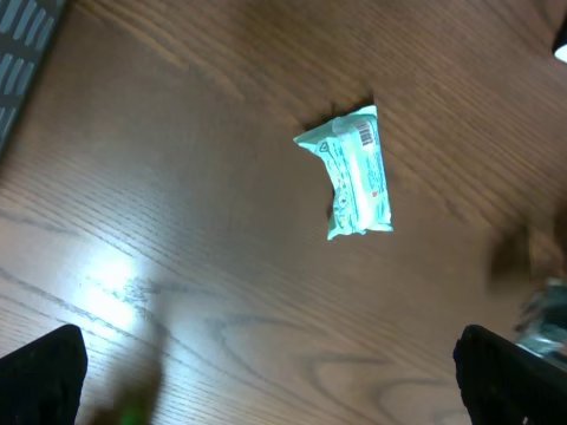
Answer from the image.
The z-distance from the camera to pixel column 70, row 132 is 32.9 cm.
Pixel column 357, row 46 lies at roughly 37.3 cm from the camera.
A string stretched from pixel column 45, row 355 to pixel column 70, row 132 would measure 30.7 cm.
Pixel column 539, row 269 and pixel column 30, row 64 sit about 56.8 cm from each other.
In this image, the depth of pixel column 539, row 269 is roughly 47.7 cm.
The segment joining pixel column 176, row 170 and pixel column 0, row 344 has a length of 23.7 cm.
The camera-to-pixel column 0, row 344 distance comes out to 35.1 cm.
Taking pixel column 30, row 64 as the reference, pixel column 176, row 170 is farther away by 8.3 cm.
